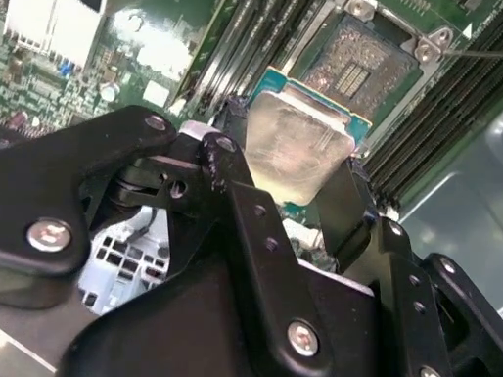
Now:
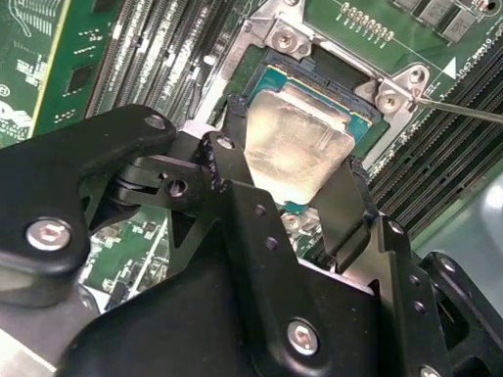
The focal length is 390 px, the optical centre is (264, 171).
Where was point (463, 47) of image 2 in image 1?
[477, 15]
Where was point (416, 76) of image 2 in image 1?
[443, 36]
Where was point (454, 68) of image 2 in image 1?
[470, 30]
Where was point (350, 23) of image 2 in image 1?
out of view
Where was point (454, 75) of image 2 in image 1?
[470, 36]
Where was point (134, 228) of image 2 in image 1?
hidden
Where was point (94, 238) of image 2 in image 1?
hidden
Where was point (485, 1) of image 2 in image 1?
out of view
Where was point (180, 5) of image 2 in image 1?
out of view
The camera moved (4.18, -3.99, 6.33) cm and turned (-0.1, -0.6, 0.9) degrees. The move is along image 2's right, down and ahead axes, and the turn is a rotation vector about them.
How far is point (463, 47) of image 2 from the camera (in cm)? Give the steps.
Same point in image 1: (477, 15)
Lens distortion: small
Corrected for the turn = (477, 15) rotated by (0.1, 0.6, -0.9) degrees = (480, 10)
Shift in y = 10 − 47 = -37 px
Pixels from centre = 10 − 171 = -161 px
Depth = (focal length × move down − pixels from centre × move ahead) ÷ shift = (390 × (-3.99) − (-161) × 6.33) ÷ (-37) = (-1556.1 − (-1019.13)) ÷ (-37) = -536.97 ÷ (-37) = 14.5 cm
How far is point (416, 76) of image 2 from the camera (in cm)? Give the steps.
Same point in image 1: (443, 36)
Lens distortion: small
Corrected for the turn = (443, 36) rotated by (0.1, 0.6, -0.9) degrees = (446, 32)
Shift in y = 32 − 76 = -44 px
Pixels from centre = 32 − 171 = -139 px
Depth = (focal length × move down − pixels from centre × move ahead) ÷ shift = (390 × (-3.99) − (-139) × 6.33) ÷ (-44) = (-1556.1 − (-879.87)) ÷ (-44) = -676.23 ÷ (-44) = 15.4 cm
